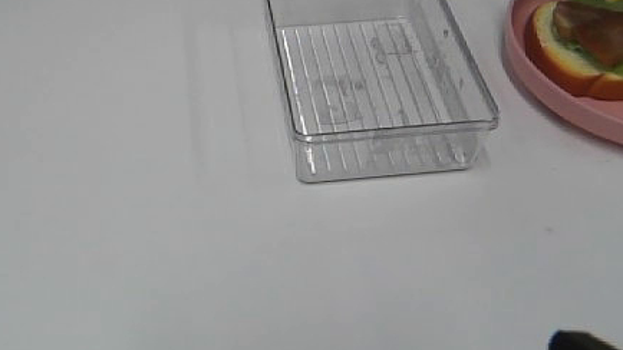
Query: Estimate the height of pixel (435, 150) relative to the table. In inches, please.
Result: 0.7
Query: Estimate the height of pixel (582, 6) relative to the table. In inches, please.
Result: 1.4
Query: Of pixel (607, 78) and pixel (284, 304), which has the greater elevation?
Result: pixel (607, 78)
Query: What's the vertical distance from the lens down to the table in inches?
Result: 14.1
